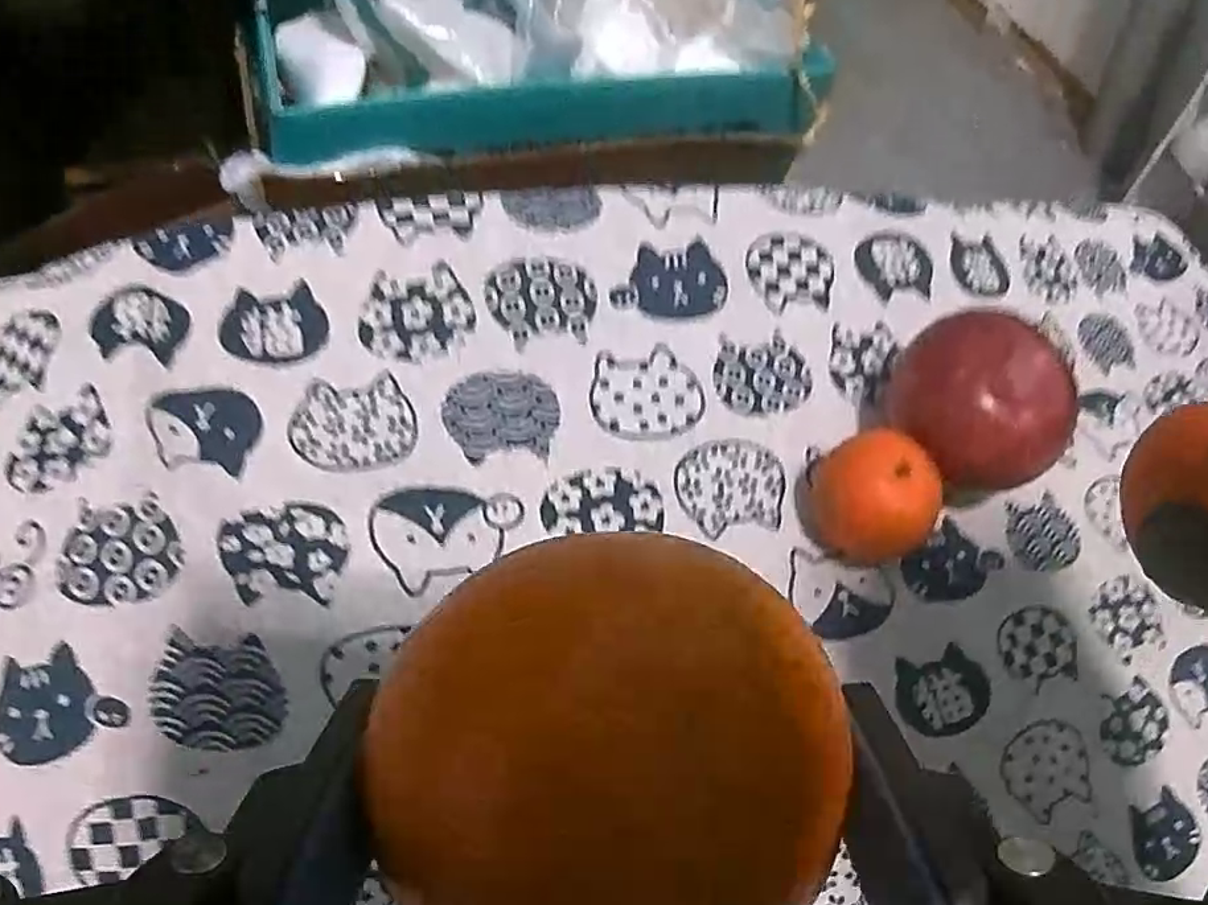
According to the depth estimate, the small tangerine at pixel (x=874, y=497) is 253 mm from the camera.
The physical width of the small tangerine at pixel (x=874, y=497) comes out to 48 mm.
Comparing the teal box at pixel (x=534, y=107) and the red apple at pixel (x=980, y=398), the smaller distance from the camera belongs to the red apple.
